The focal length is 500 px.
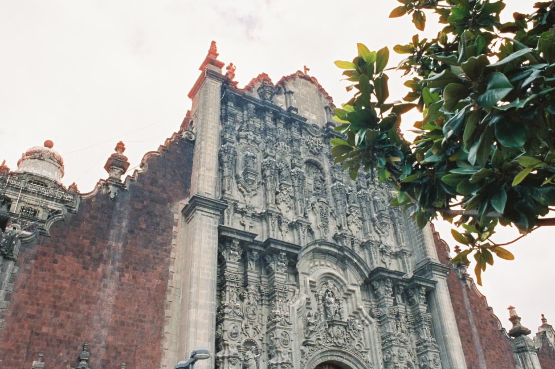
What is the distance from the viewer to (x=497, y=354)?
64.1 feet

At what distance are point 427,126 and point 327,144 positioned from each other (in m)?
14.2

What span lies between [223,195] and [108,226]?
12.4ft

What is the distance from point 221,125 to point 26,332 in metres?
9.00

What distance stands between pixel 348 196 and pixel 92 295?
398 inches

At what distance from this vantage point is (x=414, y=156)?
23.0ft

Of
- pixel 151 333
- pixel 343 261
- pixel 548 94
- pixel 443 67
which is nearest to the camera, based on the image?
pixel 548 94

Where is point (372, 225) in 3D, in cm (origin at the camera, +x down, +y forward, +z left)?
(158, 1919, -360)

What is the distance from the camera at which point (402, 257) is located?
19117 millimetres

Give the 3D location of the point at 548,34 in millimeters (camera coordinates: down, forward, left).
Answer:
(-1458, 4885, -2636)

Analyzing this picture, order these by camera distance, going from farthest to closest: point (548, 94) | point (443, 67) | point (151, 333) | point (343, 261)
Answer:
1. point (343, 261)
2. point (151, 333)
3. point (443, 67)
4. point (548, 94)

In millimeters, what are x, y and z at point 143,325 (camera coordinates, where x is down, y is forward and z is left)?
(3555, 12799, 3380)

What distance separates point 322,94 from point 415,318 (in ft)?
32.8

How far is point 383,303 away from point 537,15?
12.4m

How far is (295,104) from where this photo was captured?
2061cm

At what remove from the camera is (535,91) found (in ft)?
14.7

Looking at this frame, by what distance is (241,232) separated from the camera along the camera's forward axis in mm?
15057

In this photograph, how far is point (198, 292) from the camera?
13.2 meters

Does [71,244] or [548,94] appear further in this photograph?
[71,244]

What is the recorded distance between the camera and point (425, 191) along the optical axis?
6.62 meters

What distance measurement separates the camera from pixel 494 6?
6.49 meters

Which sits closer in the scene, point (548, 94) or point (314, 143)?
point (548, 94)

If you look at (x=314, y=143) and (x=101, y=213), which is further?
(x=314, y=143)
